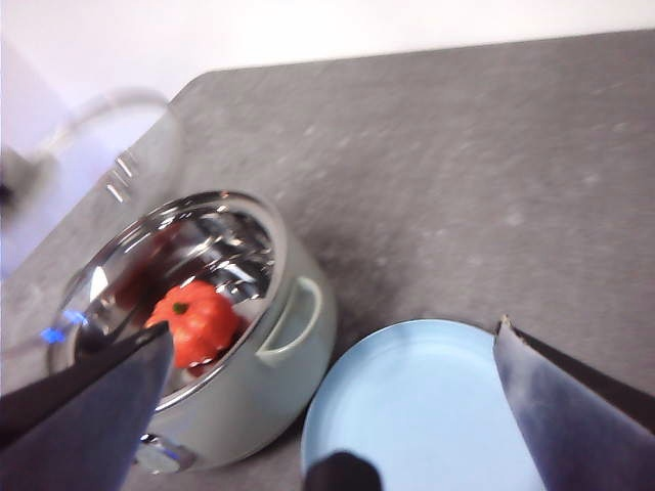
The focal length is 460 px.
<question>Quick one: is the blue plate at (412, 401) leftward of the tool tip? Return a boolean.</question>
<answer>false</answer>
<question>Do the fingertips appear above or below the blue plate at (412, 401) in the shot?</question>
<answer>above</answer>
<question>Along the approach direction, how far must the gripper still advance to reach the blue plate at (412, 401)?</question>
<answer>0.206 m</answer>
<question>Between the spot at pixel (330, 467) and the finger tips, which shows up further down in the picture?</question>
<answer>the spot at pixel (330, 467)</answer>
